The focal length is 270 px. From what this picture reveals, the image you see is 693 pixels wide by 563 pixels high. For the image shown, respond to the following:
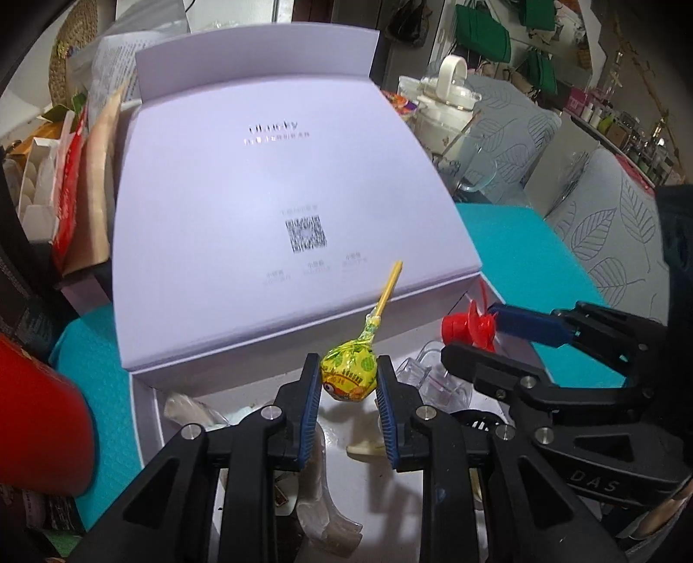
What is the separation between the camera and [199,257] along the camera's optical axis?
0.118 m

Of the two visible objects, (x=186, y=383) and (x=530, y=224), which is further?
(x=530, y=224)

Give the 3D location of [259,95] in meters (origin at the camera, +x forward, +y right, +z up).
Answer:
(0.160, -0.068, 0.157)

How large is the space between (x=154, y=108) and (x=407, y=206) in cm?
22.0

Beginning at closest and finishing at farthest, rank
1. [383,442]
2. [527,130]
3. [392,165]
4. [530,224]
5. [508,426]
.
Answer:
[508,426]
[383,442]
[392,165]
[530,224]
[527,130]

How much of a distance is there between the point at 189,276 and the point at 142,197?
66 mm

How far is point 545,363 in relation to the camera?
19.1cm

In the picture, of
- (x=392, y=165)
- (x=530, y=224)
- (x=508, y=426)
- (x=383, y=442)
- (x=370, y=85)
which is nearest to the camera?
(x=508, y=426)

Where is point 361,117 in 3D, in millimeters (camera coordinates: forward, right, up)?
(176, 13, 138)

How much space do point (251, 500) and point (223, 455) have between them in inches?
0.94

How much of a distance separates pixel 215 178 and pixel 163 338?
0.093 m

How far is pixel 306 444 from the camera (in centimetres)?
7.3

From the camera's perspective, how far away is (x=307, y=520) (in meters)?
0.088

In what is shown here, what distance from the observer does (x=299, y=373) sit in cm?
16.4

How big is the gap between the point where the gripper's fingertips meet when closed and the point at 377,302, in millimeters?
34

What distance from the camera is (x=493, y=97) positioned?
1.547ft

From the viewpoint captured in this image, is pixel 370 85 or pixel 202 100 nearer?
pixel 202 100

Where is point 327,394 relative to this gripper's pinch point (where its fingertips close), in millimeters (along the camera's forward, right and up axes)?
(28, -11, -29)

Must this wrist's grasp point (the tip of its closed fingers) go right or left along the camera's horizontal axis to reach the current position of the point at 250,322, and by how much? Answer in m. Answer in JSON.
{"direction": "left", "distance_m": 0.043}

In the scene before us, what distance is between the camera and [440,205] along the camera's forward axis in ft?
0.551

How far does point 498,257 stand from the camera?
254 mm

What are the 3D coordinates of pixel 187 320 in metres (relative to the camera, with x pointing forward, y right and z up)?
(0.108, -0.074, -0.013)

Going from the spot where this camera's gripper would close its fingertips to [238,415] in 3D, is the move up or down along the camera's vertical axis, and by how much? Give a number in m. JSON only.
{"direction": "down", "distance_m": 0.040}

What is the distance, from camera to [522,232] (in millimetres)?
289

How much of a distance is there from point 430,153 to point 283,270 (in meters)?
0.242

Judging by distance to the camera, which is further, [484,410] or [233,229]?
[484,410]

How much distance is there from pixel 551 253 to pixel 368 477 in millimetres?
344
